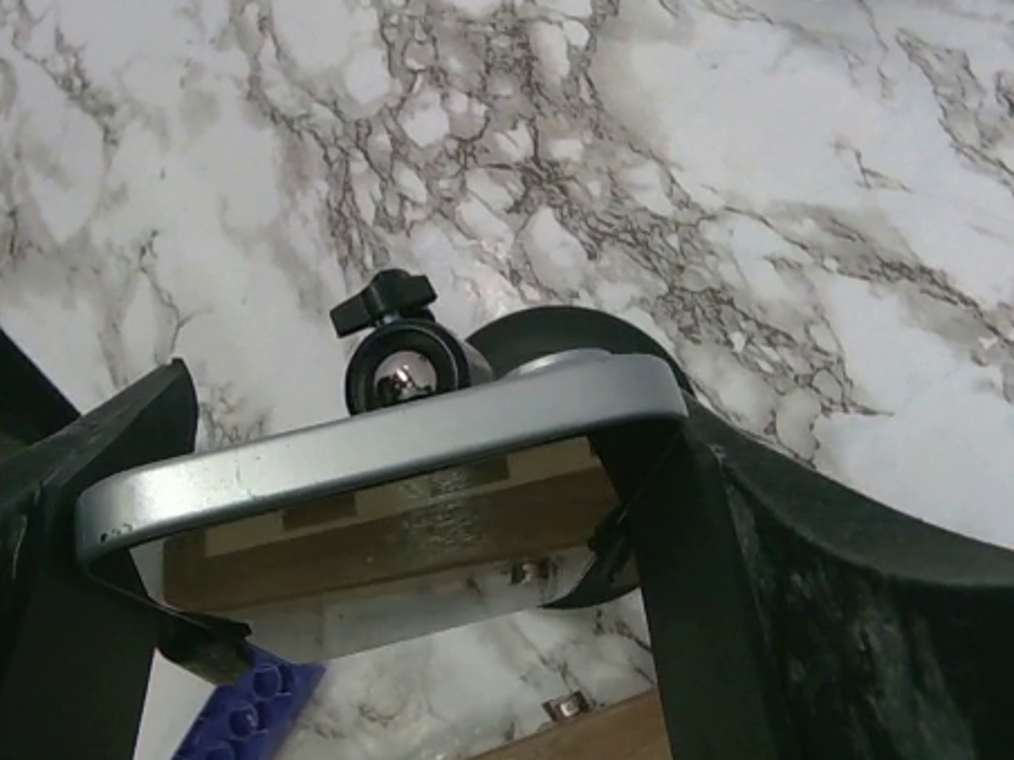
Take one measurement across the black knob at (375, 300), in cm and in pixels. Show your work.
Actual span ≈ 2.3 cm
Edge pixels: (335, 308), (434, 289)
Span in pixels = √((434 − 335)² + (308 − 289)²) = 101 px
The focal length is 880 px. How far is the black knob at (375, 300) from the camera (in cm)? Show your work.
Depth = focal length × actual span ÷ span in pixels = 880 × 2.3 ÷ 101 = 20.0 cm
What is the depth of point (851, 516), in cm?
8.1
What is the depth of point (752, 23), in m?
0.389
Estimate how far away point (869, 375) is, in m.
0.323
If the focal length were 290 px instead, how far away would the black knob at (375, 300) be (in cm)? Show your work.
Depth = focal length × actual span ÷ span in pixels = 290 × 2.3 ÷ 101 = 6.6 cm
